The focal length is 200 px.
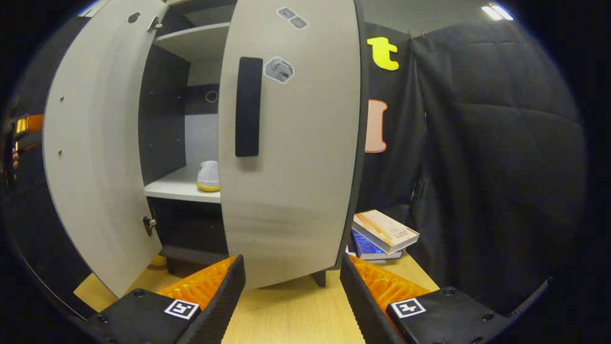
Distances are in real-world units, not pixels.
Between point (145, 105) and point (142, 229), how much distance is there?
0.340m

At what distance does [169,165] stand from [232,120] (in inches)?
15.84

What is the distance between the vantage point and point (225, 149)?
0.260 m

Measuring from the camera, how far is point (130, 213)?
11.33 inches

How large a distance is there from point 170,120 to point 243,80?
0.409m

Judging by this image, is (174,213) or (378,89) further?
(378,89)

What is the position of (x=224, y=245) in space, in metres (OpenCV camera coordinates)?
(-0.217, 0.226, 0.462)

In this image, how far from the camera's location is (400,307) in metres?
0.061

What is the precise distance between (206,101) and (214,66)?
5.91 inches

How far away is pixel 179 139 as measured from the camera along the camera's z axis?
55.8 centimetres

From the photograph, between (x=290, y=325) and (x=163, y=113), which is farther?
(x=163, y=113)

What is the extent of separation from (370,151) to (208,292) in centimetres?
95.0

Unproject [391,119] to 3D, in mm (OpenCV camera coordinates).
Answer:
(454, -310, 926)

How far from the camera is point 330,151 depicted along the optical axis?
33.1 cm

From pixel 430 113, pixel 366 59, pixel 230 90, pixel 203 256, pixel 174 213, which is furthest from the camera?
pixel 430 113

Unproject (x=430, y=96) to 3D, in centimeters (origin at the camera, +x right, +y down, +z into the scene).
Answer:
(67.5, -45.6, 82.5)

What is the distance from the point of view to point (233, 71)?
9.19 inches

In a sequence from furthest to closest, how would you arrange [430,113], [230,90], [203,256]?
[430,113], [203,256], [230,90]

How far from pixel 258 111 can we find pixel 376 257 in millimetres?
618

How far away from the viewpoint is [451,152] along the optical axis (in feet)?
2.446

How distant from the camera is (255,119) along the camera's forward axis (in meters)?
0.258

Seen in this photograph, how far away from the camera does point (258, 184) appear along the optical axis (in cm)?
29.2

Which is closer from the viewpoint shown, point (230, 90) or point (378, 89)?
point (230, 90)
